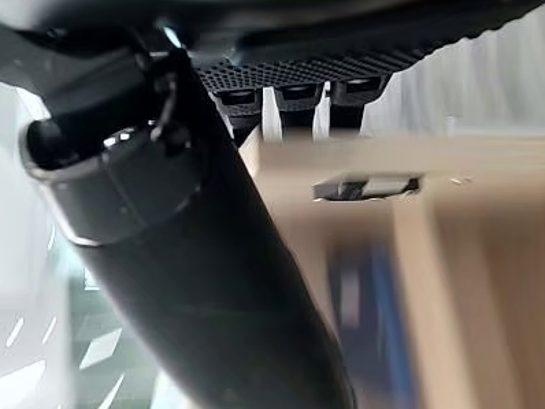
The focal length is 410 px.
> Could you tell me how far apart point (449, 148) and point (133, 133) really are? Use cm.
12.9 cm.
> How far is point (133, 133) from where the picture was taken? Use cm.
6.1 cm.
> How far away from the viewer does point (130, 305) sit? Use cm.
6.9 cm.
> Estimate depth: point (175, 282). Use cm.
6.7 cm.
